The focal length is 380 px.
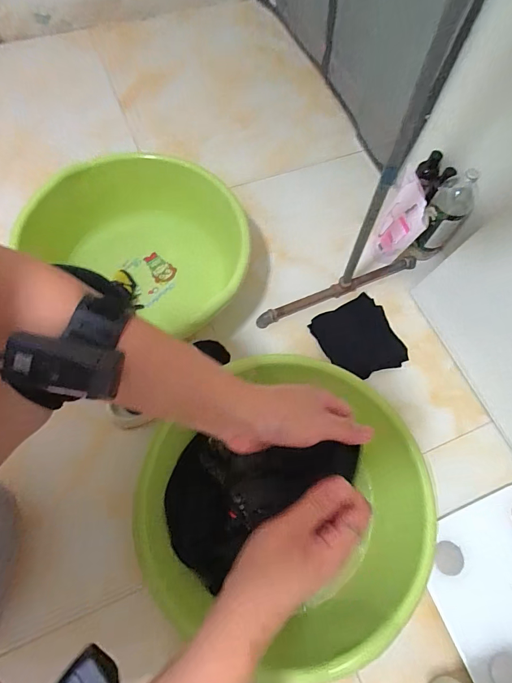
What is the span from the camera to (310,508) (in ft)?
0.92

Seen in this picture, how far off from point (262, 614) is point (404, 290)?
0.83 m

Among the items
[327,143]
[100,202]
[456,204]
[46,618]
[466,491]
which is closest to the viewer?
[46,618]

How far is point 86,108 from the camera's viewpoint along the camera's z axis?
1.21 m

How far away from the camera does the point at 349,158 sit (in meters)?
1.09

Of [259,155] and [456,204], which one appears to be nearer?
[456,204]

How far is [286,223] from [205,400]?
961mm

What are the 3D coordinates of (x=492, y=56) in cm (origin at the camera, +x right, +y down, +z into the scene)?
(45.4, -54.6, 73.6)

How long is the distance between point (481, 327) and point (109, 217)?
89.6 centimetres

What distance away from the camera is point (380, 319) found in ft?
2.81

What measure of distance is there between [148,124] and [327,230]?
0.65 m

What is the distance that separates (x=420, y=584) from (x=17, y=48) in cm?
170.8

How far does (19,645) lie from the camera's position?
629 millimetres

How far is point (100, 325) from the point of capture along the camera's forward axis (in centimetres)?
28.0

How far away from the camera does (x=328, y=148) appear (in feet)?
3.62

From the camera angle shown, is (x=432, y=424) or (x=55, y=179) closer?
(x=432, y=424)

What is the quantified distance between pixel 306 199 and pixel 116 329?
941 millimetres

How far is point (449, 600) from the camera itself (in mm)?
668

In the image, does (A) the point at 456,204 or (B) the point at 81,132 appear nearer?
(A) the point at 456,204

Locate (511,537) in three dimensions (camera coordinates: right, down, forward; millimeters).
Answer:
(478, 368, 720)

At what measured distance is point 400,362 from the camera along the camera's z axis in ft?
2.79

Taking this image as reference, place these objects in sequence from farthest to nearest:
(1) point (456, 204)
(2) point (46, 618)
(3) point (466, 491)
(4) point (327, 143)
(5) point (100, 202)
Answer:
(4) point (327, 143) → (5) point (100, 202) → (1) point (456, 204) → (3) point (466, 491) → (2) point (46, 618)

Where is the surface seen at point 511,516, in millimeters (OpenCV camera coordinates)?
(488, 335, 735)
